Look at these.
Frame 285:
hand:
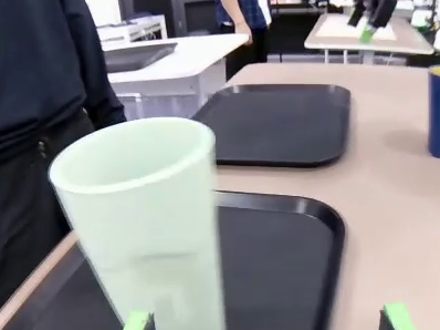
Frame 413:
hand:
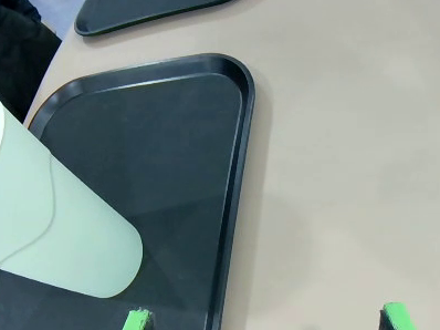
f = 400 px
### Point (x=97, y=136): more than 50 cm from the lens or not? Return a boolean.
false

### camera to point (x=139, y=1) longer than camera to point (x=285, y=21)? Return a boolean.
true

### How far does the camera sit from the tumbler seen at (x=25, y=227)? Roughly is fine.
It's roughly 19 cm from the lens.

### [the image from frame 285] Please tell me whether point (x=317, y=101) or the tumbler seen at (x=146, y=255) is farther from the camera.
The farther one is point (x=317, y=101).

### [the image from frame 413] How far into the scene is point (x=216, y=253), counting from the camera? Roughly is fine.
Roughly 28 cm from the viewpoint.

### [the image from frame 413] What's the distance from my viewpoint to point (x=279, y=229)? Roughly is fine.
Estimated at 27 cm.

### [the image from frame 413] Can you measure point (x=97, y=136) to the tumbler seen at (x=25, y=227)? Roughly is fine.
About 20 cm.

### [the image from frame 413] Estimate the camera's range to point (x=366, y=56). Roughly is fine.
It's 32 cm away.

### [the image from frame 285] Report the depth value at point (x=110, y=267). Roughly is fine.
About 20 cm from the camera.

